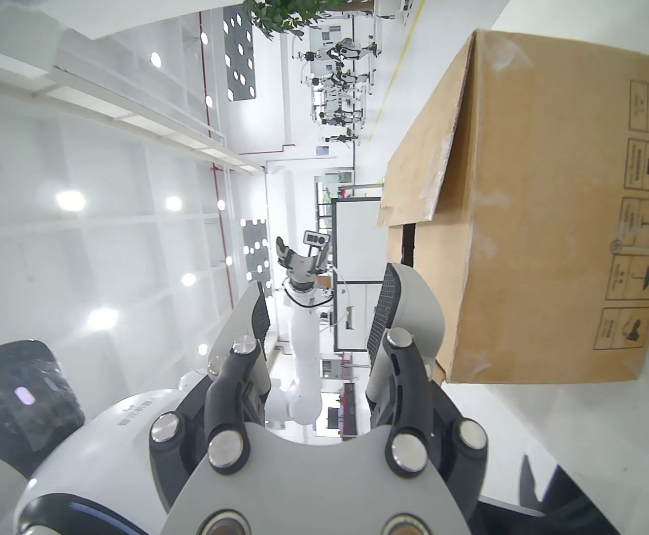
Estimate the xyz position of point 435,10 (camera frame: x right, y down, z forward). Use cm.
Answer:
(102.9, -227.2, 192.9)

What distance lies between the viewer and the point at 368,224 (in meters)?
1.031

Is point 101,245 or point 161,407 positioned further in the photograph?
point 101,245

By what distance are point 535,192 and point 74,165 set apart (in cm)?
566.7

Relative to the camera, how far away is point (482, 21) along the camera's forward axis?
1287 millimetres

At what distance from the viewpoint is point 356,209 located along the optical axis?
3.356ft

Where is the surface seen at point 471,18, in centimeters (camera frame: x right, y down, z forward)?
(98.6, -161.8, 140.2)

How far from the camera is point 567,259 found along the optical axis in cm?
16.0

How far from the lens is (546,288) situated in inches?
6.55

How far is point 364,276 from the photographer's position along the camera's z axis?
109.2cm

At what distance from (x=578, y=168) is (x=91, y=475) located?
1.931ft

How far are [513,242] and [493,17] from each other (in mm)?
1917

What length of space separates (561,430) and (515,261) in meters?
0.245

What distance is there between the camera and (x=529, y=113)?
0.144 meters

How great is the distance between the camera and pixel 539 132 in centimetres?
14.6

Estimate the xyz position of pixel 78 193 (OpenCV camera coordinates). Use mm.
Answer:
(-3881, -1267, 3814)

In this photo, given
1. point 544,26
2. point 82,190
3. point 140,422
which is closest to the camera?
point 544,26

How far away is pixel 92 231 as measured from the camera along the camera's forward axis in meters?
4.008

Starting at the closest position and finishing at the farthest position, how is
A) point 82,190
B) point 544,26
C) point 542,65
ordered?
point 542,65 < point 544,26 < point 82,190

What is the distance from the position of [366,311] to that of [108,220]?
203.29 inches

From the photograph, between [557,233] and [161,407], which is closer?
[557,233]

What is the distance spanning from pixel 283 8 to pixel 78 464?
12.285 feet

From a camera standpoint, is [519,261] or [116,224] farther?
[116,224]
